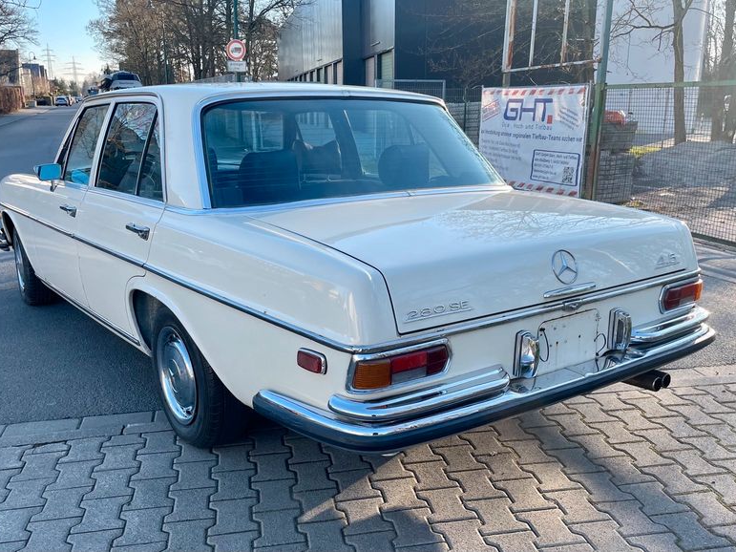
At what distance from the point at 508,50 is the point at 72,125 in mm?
7984

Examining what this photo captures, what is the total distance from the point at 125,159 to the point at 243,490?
1940mm

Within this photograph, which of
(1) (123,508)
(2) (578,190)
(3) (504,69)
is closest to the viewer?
(1) (123,508)

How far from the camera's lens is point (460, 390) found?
263 cm

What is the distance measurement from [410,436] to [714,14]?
2082 centimetres

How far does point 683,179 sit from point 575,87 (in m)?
2.02

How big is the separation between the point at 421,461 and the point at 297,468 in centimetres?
60

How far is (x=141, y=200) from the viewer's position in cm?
365

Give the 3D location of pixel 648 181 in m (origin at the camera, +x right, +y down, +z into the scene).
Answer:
(4.04, -1.35, 10.30)

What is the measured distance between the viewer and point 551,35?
68.4ft

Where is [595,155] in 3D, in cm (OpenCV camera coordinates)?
(306, -163, 962)

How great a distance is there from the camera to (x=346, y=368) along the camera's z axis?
2.46 m

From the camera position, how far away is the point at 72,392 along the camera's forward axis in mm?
4256

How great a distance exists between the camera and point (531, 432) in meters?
3.72

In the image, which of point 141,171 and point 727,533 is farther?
point 141,171

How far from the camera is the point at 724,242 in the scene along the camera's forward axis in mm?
8329

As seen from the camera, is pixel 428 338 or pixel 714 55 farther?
pixel 714 55

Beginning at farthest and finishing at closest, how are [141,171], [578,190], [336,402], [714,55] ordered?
[714,55] → [578,190] → [141,171] → [336,402]

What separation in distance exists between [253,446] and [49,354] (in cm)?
208

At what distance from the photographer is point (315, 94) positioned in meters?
3.82

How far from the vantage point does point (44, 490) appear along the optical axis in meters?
3.19

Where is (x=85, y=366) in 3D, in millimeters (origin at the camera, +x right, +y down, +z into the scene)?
(-1863, 595, 4653)

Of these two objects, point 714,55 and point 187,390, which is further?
point 714,55
